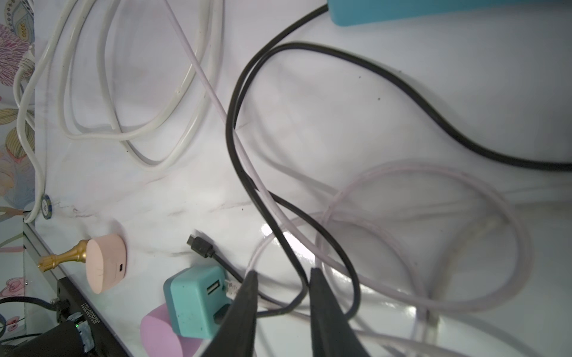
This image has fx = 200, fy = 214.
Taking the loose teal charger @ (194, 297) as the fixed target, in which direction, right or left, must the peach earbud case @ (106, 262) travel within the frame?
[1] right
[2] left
[1] right
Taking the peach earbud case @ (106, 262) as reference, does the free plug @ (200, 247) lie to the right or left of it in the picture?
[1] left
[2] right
[2] right
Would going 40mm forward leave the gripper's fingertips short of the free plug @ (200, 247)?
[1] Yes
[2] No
[1] Yes
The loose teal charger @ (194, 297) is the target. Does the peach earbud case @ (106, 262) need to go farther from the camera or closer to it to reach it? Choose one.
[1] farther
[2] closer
[2] closer
